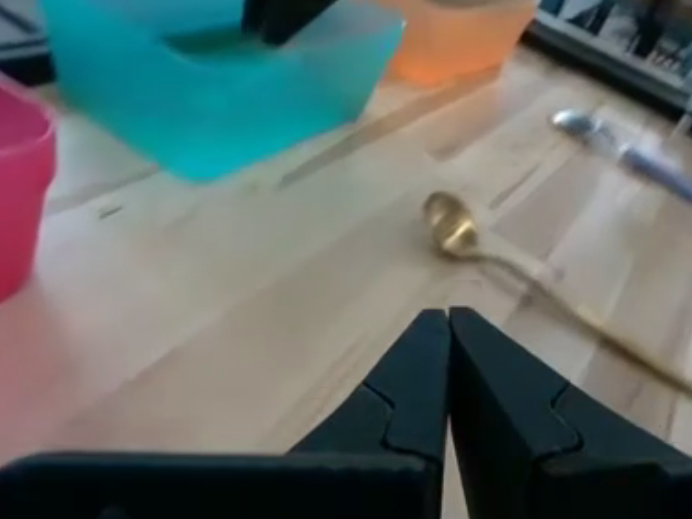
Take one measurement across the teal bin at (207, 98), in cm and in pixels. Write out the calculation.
Real size ≈ 18.9 cm
Edge pixels: (57, 73), (391, 56)
Size in the image = √((391 − 57)² + (73 − 56)²) = 334 px
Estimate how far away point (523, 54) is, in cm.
64.7
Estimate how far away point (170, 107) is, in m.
0.27
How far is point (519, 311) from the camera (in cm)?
29.8
